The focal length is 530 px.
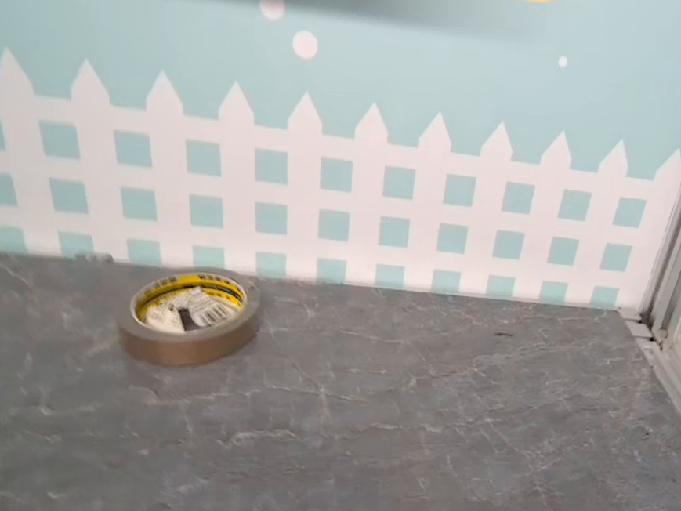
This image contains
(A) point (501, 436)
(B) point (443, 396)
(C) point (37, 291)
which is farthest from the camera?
(C) point (37, 291)

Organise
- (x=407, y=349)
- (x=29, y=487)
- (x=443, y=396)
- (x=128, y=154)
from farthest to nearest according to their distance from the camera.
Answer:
1. (x=128, y=154)
2. (x=407, y=349)
3. (x=443, y=396)
4. (x=29, y=487)

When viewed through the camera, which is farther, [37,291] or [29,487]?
[37,291]

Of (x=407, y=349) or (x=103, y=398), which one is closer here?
(x=103, y=398)

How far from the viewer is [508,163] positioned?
0.508m

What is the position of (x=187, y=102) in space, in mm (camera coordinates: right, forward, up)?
(-129, 526, 129)

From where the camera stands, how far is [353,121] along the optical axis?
511 mm

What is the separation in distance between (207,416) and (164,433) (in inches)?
1.01

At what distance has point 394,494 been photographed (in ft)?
1.057

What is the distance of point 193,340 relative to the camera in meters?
0.421

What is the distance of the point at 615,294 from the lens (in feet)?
1.821

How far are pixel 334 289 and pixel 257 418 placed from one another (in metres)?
0.166

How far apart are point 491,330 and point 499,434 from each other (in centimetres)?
12.4

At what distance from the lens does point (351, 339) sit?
451 millimetres

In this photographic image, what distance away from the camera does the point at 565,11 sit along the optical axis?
443 millimetres

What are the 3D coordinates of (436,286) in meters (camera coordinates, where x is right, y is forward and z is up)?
(0.110, 0.576, -0.032)

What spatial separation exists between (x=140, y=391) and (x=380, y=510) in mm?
184

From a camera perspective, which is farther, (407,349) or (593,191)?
(593,191)

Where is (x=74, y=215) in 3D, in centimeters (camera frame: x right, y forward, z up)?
(-24.5, 58.7, 3.6)

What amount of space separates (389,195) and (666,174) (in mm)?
292

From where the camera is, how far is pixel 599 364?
423 mm

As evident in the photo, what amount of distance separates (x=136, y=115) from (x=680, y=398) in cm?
53.5

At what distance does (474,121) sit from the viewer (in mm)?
495
